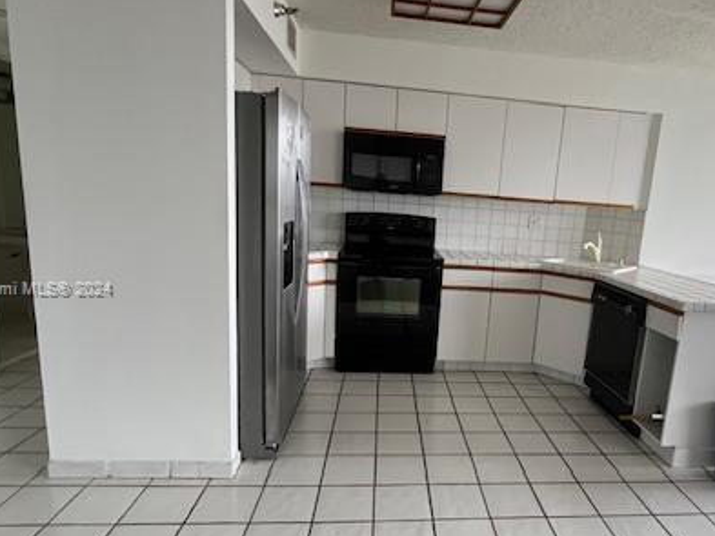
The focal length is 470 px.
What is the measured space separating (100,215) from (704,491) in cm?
315

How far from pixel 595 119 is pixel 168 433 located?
11.9 ft

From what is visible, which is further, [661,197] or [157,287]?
[661,197]

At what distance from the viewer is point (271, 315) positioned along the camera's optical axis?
2414 millimetres

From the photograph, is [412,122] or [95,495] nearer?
[95,495]

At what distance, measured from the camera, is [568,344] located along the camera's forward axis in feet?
11.3

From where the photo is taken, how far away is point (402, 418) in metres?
2.91

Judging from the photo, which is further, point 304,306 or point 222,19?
point 304,306

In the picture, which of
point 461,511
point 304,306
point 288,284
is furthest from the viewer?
point 304,306

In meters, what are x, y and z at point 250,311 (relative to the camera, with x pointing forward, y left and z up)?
(2.41, 0.49, -0.22)

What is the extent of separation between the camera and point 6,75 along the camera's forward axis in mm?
5133

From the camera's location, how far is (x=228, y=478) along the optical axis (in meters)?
2.33

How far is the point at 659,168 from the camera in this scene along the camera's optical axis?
3599 mm

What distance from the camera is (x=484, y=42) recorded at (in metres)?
3.46

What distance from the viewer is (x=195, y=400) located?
2.31 m

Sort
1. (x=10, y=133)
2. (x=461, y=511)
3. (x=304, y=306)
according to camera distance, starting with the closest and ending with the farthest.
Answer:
1. (x=461, y=511)
2. (x=304, y=306)
3. (x=10, y=133)

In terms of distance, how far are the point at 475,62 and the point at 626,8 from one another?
1.24 m

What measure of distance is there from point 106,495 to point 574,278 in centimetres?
308

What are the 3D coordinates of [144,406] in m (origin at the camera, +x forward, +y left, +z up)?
(2.33, 0.94, -0.64)

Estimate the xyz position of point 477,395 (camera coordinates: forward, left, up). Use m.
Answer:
(3.27, -0.88, -0.93)

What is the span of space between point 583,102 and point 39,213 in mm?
3570

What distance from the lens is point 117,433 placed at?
2.35 metres

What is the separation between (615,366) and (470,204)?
1844 millimetres
